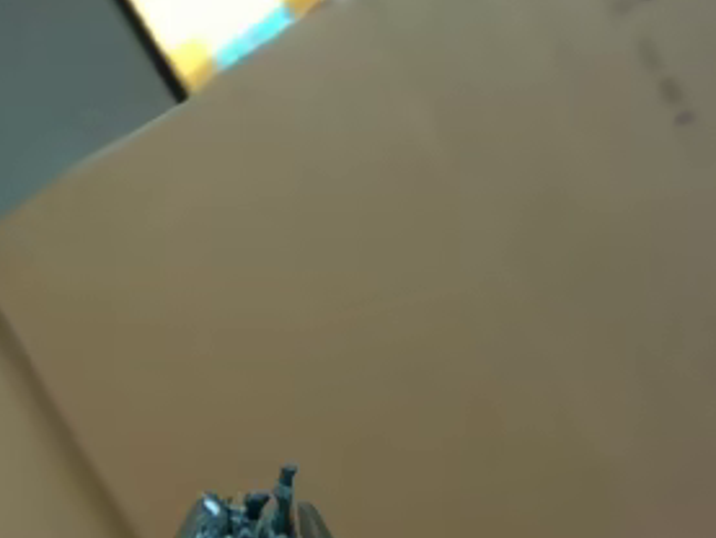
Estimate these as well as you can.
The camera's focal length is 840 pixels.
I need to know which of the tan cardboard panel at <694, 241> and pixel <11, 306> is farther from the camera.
pixel <11, 306>
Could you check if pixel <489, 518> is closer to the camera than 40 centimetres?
No
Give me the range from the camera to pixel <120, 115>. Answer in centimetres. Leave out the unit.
292.9
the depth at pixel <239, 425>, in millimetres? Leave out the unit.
1014
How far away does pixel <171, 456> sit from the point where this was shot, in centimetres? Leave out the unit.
109.3
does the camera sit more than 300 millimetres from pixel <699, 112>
Yes
